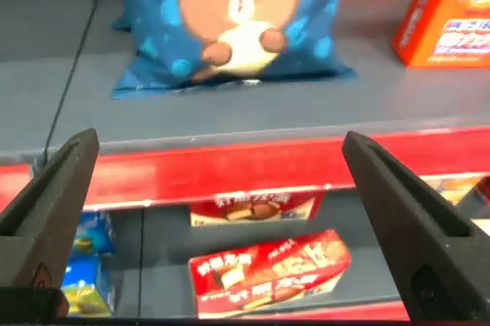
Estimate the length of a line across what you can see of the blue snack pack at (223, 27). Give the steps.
True size ≈ 15.5 cm
Edges: (134, 36), (334, 16)
Size in pixels = √((334 - 134)² + (36 - 16)²) = 201 px
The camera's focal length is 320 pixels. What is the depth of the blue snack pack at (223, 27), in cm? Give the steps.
Depth = focal length × true size / size in pixels = 320 × 15.5 / 201 = 24.7 cm
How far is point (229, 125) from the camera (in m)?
0.246
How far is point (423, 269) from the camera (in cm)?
7.9
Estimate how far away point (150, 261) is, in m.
0.590
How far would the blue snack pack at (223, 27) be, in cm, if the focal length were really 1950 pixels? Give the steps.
Depth = focal length × true size / size in pixels = 1950 × 15.5 / 201 = 150.4 cm
